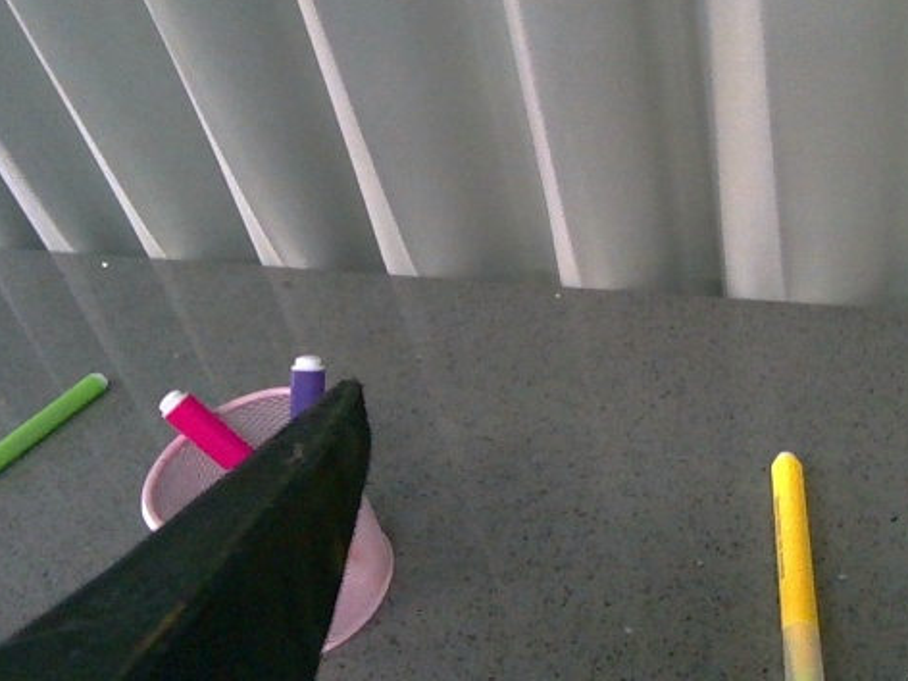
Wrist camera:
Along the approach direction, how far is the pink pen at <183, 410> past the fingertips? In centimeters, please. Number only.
18.8
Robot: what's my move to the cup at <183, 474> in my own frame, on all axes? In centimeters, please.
left: 18.8 / down: 20.9 / forward: 17.5
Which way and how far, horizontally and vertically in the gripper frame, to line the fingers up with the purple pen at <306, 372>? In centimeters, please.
left: 13.0 / down: 16.9
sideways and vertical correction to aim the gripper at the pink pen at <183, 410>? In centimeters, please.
left: 18.6 / down: 18.1
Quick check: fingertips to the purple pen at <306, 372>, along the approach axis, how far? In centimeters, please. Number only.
20.2
